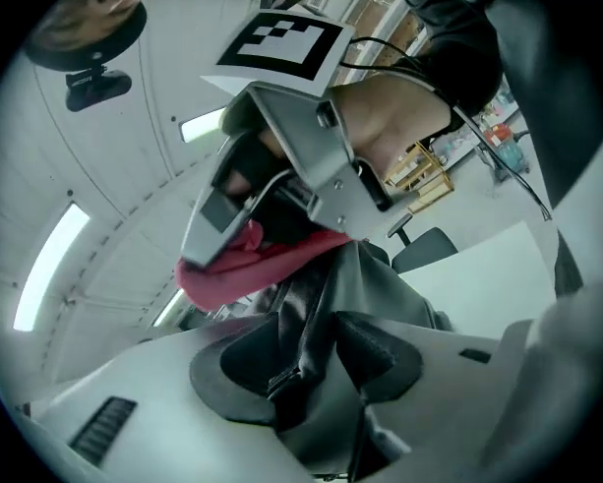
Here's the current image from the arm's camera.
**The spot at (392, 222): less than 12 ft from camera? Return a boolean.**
True

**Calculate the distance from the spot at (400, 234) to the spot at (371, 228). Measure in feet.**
3.8 ft.

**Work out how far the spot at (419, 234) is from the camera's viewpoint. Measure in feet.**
5.2 ft.

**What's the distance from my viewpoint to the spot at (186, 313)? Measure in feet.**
12.3 ft.

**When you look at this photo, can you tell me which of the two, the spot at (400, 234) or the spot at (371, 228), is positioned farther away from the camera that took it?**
The spot at (400, 234).

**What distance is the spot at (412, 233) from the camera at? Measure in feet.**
5.7 ft.

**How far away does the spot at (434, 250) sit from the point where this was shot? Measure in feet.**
2.5 ft.

